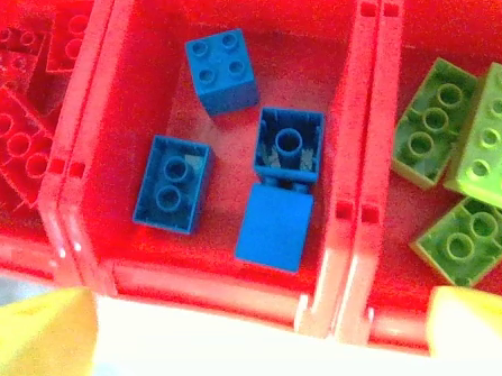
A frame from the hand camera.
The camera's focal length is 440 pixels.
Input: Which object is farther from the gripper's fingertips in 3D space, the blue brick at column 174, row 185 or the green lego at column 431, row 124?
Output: green lego
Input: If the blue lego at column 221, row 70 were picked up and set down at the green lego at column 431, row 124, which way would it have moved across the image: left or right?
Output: right
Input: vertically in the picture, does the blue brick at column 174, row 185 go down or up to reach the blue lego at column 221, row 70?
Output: up
